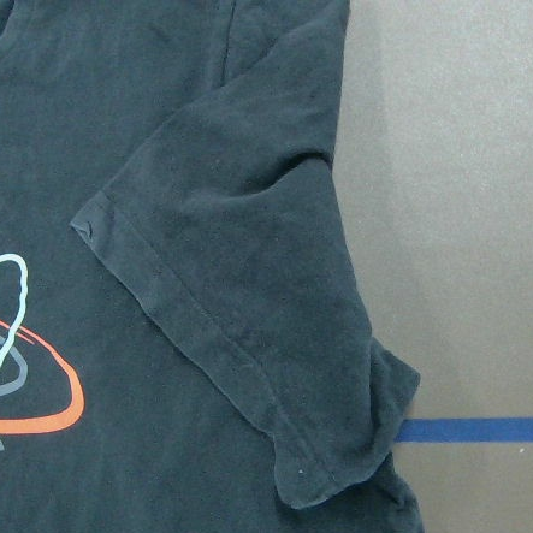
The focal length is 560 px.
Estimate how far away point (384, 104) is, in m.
0.27
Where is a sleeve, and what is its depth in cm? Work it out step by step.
Location: (217, 223)
Opposite edges: (206, 93), (283, 500)
Apparent size = sqrt((283 - 206)**2 + (500 - 93)**2) = 414 px
True size ~ 19.3 cm
Distance from the camera = focal length * true size / apparent size = 560 * 19.3 / 414 = 26.1 cm
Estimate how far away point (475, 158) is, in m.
0.25
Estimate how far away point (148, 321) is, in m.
0.28
